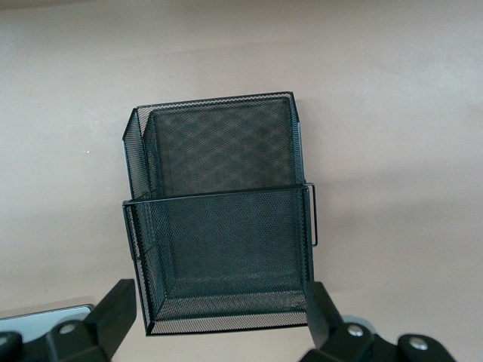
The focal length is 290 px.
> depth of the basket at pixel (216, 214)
21.3 inches
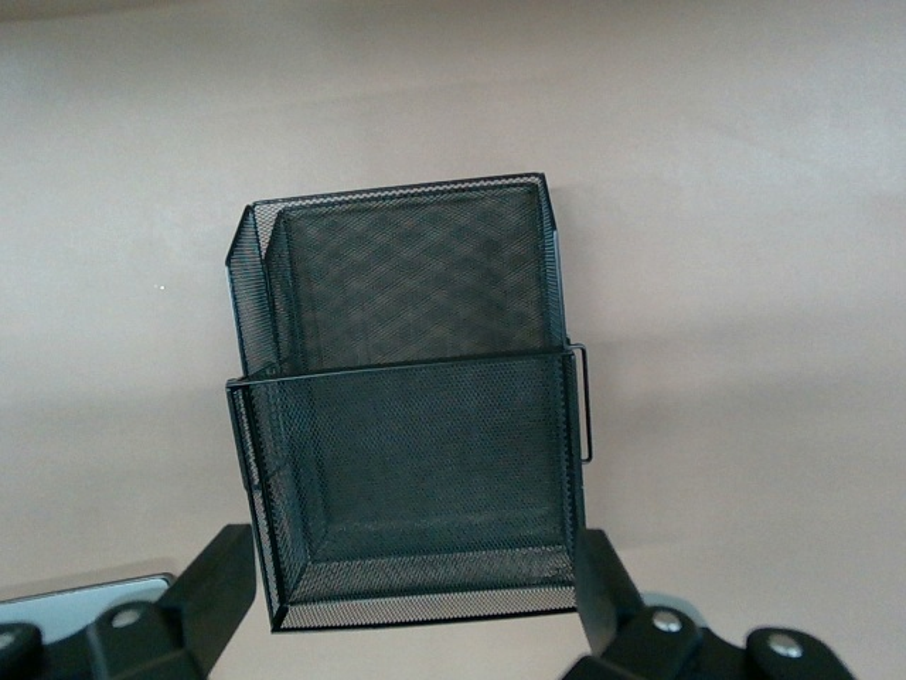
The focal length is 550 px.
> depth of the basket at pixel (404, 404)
21.3 inches
